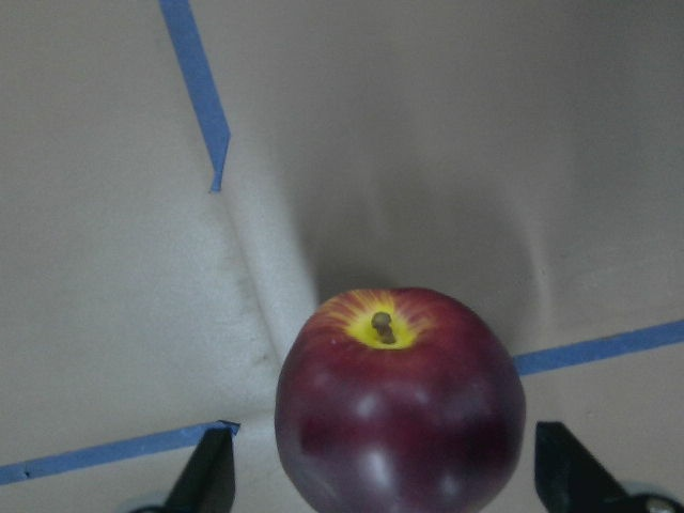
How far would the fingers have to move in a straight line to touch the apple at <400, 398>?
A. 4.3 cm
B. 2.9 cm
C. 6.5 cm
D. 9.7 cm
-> B.
